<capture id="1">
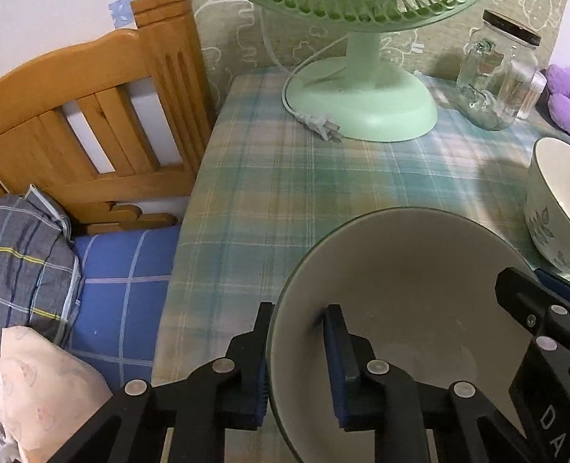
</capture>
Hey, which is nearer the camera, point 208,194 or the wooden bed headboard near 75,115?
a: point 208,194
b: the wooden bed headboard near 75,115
a: point 208,194
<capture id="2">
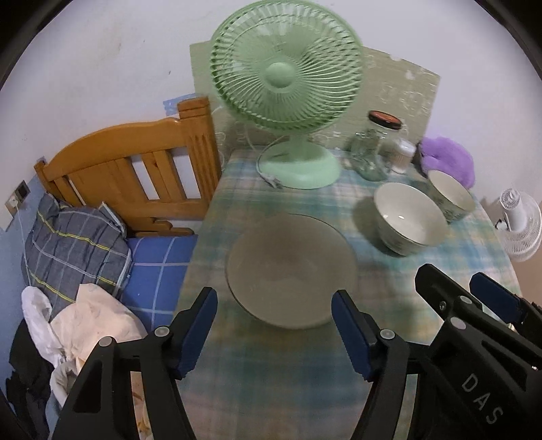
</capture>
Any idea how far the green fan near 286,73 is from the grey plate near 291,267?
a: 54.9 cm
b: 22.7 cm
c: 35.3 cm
b: 22.7 cm
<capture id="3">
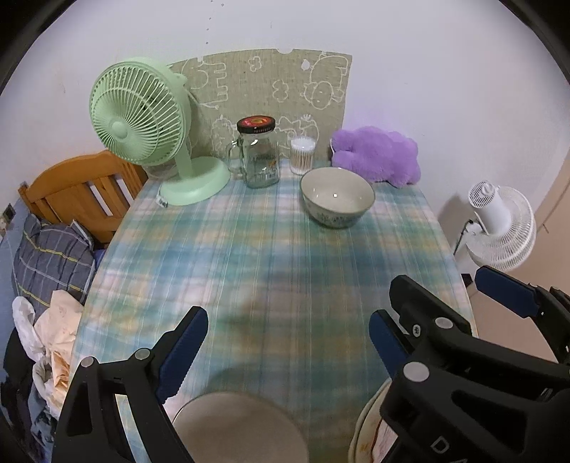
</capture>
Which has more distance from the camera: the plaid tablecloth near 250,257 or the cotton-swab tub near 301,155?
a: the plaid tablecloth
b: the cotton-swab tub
b: the cotton-swab tub
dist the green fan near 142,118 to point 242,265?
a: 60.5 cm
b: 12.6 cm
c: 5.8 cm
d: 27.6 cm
d: 27.6 cm
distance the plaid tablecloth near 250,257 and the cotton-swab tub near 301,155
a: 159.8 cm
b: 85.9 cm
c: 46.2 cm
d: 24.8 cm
d: 24.8 cm
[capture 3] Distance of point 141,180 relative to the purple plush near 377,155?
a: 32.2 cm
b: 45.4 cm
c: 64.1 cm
c: 64.1 cm
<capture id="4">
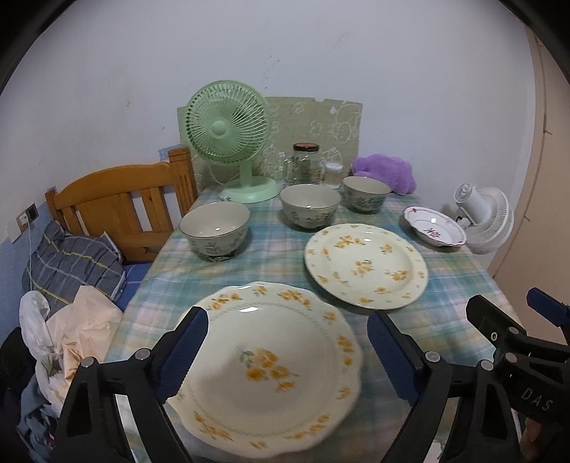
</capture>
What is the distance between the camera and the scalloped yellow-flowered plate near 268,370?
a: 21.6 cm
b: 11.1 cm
a: 21.6 cm
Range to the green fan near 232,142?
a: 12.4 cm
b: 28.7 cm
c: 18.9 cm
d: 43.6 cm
d: 43.6 cm
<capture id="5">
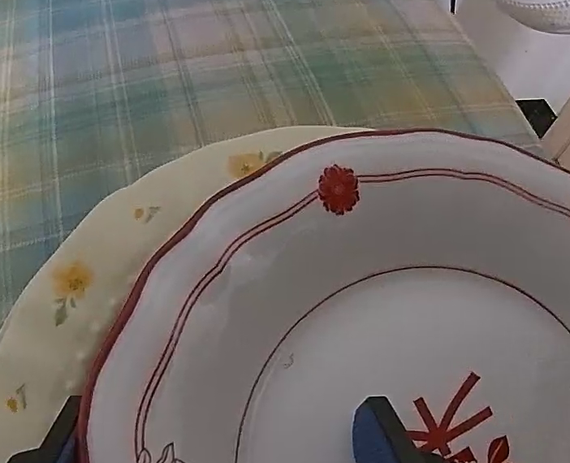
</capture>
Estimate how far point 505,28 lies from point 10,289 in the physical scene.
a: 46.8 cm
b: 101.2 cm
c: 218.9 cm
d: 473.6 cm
b: 101.2 cm
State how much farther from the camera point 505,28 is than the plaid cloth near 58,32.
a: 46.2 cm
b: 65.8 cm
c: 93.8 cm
b: 65.8 cm
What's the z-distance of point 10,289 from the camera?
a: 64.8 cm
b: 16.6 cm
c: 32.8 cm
b: 16.6 cm
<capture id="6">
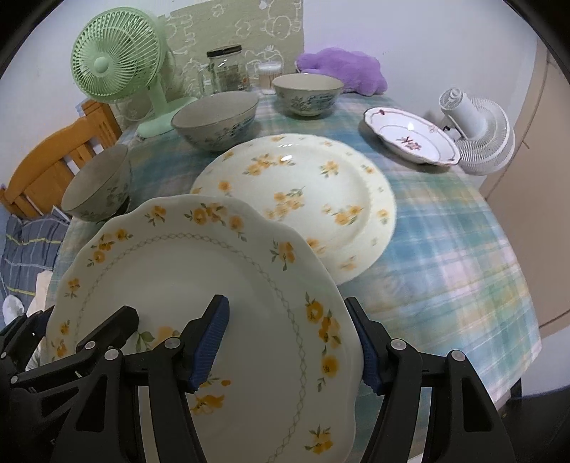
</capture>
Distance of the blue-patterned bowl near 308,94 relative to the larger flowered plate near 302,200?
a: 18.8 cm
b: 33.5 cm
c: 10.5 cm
a: 18.8 cm
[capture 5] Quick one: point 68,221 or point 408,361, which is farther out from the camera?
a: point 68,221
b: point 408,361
a: point 68,221
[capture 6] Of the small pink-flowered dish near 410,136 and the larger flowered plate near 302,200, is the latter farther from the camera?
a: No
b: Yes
a: No
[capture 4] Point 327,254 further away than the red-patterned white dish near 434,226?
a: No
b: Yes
a: No
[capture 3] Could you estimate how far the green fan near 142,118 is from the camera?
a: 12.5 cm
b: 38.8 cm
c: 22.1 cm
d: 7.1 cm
c: 22.1 cm
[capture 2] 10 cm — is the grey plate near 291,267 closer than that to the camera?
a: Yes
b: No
b: No
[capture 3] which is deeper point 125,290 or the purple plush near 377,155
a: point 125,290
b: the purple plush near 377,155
b: the purple plush near 377,155
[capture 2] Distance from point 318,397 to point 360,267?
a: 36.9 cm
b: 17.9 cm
b: 17.9 cm
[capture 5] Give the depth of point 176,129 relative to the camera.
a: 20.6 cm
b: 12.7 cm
a: 20.6 cm
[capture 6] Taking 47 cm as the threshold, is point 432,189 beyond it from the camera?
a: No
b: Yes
a: No
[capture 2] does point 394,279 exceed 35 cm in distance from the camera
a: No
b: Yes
a: No
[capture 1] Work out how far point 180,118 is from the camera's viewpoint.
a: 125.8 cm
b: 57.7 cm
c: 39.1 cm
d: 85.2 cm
c: 39.1 cm
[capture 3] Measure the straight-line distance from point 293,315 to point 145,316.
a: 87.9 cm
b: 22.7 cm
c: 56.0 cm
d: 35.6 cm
b: 22.7 cm
